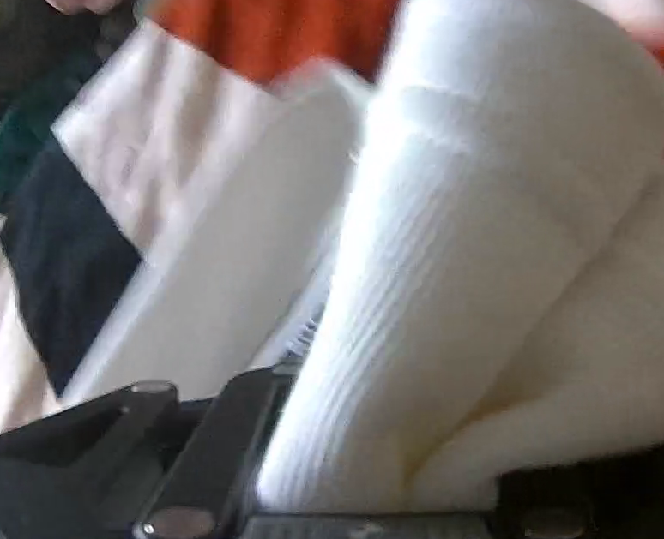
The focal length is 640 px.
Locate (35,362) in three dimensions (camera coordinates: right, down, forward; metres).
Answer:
(-0.170, 0.056, 0.337)

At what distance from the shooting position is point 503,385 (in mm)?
64

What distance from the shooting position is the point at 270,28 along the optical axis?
0.350m

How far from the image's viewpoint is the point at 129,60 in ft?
1.438

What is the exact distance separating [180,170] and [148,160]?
36 millimetres

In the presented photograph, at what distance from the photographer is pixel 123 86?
424 millimetres

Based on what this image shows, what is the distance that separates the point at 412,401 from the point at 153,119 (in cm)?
35.5

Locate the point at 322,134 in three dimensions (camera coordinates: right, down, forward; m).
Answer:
(-0.004, -0.046, 0.213)

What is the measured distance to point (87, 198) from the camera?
1.260ft

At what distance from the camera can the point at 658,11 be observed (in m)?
0.195

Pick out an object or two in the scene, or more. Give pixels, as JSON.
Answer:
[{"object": "garment", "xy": [496, 190]}]

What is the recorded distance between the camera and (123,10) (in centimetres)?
100.3

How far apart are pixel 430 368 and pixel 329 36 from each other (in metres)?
0.284

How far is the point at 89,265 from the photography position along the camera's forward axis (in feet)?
1.142
